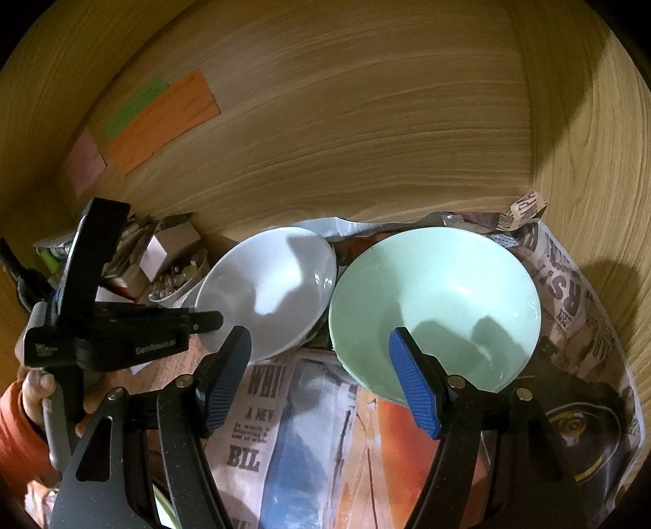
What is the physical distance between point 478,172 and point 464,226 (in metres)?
0.065

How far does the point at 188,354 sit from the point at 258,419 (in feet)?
0.416

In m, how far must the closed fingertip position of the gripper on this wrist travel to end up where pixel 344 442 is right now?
0.084

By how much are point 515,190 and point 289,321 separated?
0.939 ft

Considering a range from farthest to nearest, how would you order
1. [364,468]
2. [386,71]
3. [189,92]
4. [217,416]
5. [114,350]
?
[189,92] → [386,71] → [364,468] → [114,350] → [217,416]

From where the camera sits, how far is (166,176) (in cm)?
27.8

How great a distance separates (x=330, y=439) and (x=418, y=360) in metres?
0.107

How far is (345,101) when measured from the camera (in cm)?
19.5

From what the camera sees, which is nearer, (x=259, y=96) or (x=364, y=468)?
(x=364, y=468)

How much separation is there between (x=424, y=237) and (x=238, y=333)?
0.532 ft

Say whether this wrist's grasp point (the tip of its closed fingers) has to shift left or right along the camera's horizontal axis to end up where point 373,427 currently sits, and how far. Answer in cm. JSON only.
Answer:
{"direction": "right", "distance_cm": 3.6}

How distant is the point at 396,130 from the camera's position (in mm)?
205

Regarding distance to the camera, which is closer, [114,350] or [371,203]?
[114,350]

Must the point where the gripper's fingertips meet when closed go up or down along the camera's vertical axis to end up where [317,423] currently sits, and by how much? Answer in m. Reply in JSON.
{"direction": "down", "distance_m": 0.076}

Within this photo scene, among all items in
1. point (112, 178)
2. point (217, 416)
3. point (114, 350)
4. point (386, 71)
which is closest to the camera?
point (217, 416)

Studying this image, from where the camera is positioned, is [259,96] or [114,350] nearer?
[114,350]

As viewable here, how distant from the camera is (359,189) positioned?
0.841ft

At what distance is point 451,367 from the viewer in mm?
153

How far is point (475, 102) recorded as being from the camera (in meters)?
0.162

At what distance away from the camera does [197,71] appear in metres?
0.180

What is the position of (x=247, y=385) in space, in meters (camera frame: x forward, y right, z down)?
(0.199, -0.063, 0.102)

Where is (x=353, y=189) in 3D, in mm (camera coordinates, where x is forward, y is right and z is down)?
(259, 38, -86)

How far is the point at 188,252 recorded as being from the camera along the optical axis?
311 millimetres

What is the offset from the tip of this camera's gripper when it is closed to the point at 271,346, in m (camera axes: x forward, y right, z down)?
(0.092, -0.045, 0.034)

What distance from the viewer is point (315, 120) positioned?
0.213 meters

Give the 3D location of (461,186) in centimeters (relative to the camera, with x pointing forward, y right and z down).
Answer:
(22.7, 15.3, -8.8)

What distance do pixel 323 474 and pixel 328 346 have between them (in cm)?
10.8
